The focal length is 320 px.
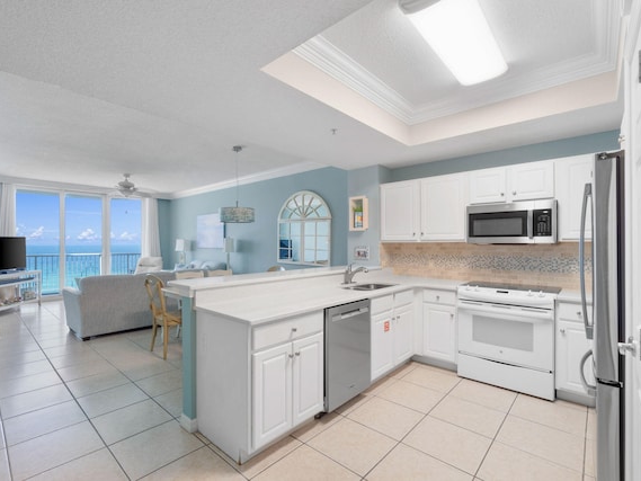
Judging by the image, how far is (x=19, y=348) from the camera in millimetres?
3892

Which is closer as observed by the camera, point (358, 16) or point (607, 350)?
point (607, 350)

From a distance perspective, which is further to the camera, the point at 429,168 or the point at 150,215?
the point at 150,215

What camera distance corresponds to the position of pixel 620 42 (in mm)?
2147

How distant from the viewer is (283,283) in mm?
2924

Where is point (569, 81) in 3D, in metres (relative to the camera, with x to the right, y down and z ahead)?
(1.99, -1.27, 2.67)

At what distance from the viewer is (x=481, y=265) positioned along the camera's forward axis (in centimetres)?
379

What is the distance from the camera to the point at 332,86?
2513 millimetres

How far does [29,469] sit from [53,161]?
5412 millimetres

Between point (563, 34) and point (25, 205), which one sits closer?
point (563, 34)

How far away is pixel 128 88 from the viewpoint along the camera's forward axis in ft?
6.88

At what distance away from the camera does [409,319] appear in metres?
3.50

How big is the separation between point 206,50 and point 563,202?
3190 mm

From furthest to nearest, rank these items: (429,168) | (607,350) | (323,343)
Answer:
(429,168)
(323,343)
(607,350)

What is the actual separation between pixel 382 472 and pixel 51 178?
27.7 ft

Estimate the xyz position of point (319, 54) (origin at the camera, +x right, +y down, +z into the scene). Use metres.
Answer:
(-0.01, -1.33, 2.30)

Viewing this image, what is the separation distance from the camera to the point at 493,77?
8.68ft

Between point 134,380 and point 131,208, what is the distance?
721cm

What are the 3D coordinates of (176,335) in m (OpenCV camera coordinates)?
(-2.12, 1.39, 4.61)

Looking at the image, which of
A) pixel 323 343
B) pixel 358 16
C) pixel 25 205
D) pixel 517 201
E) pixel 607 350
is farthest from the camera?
pixel 25 205

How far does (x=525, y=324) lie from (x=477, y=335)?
1.38 ft

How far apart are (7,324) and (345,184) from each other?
19.6ft

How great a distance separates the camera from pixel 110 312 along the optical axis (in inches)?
172
